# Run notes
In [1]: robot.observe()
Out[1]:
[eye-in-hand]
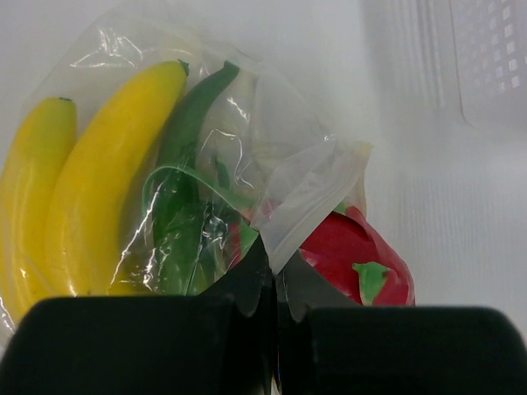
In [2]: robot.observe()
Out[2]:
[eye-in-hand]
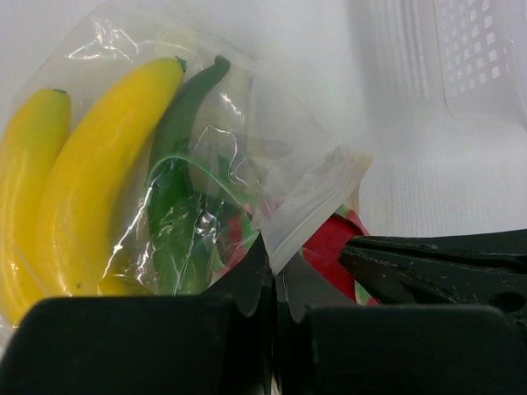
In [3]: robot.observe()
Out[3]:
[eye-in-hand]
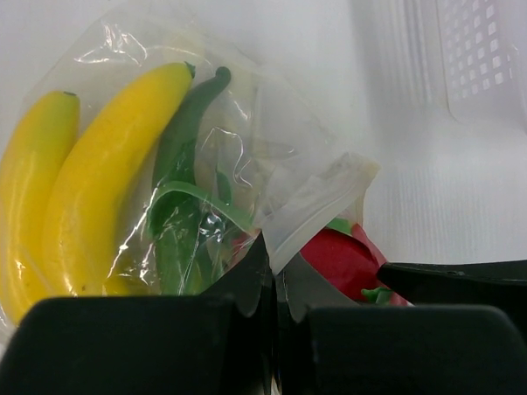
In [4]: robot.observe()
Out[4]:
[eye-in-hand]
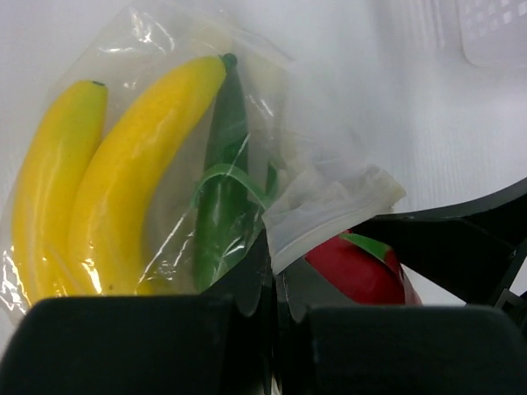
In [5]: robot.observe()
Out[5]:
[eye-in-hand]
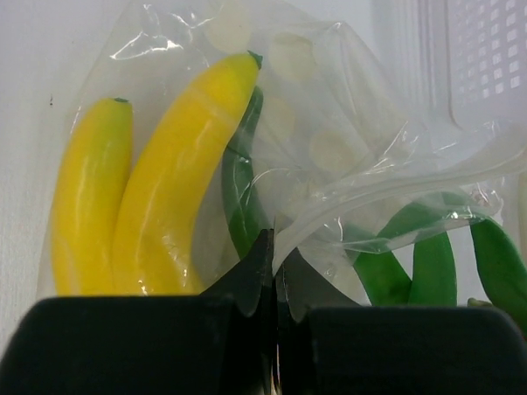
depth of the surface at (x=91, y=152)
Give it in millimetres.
169mm.
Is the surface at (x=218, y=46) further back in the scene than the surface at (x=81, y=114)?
Yes.
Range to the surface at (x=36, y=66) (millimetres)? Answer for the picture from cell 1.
231mm.
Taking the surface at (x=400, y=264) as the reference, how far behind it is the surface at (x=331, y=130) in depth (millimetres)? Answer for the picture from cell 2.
133mm.
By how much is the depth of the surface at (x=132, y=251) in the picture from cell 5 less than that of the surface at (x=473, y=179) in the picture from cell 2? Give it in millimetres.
132mm.
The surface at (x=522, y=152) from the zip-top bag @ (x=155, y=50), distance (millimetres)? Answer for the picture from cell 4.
309mm.
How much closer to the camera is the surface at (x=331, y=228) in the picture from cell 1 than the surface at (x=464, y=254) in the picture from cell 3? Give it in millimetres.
114mm.
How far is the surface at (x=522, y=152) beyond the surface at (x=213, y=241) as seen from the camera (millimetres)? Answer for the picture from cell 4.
83mm.
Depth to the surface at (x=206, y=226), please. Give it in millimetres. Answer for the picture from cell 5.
229mm.
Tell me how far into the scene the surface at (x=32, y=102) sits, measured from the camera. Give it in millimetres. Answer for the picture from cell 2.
179mm.
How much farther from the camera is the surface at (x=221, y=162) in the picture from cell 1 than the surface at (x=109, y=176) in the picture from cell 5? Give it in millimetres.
71mm.
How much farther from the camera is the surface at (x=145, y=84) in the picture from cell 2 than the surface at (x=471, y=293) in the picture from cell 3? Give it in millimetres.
42mm.
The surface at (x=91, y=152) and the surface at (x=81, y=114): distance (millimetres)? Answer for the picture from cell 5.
52mm.
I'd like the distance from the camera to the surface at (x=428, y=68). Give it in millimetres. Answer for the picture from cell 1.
270mm.
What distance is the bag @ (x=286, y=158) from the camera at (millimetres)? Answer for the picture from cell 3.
259mm.
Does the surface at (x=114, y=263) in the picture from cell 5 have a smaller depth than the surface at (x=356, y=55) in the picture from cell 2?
Yes.
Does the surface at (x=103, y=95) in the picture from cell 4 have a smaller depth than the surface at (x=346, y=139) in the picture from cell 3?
Yes.
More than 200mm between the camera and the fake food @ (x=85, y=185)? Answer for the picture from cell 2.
No.
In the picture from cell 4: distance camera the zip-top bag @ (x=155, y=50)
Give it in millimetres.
228mm.
